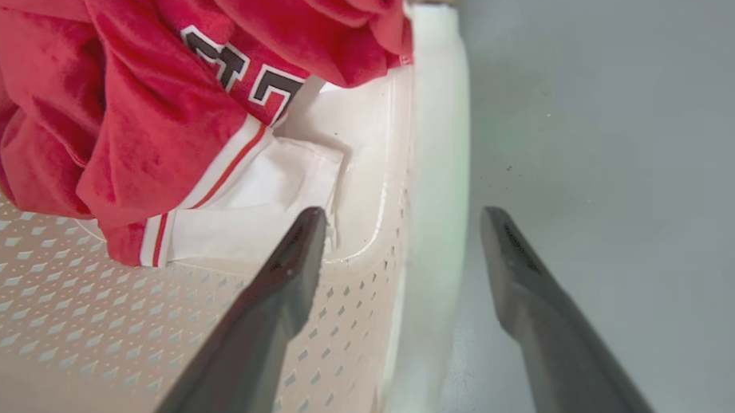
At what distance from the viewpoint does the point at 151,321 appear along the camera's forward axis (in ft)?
0.793

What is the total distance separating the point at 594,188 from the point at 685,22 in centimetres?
9.9

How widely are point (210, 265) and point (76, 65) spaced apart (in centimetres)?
14.6

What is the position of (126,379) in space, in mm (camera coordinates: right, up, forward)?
(-120, -86, 203)

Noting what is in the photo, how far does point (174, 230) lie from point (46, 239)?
0.086 m

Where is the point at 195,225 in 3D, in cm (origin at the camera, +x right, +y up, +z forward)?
(-11.9, -1.3, 28.0)

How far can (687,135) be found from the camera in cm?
20.7

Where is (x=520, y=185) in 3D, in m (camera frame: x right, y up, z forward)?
(0.094, 0.013, 0.237)

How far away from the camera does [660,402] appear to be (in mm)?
264

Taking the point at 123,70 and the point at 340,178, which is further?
the point at 340,178

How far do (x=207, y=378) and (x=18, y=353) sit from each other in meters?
0.211

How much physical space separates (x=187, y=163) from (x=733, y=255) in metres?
0.325

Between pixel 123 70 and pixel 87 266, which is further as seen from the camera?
pixel 87 266

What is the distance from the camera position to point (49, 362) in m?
0.208

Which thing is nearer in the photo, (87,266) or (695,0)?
(695,0)

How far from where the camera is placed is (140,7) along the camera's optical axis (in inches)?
6.88

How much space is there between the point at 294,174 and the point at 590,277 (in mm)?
199

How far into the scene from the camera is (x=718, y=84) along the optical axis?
0.196 meters

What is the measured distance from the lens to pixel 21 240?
0.894ft

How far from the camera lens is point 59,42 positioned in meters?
0.184

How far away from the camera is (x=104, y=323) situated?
0.782 feet
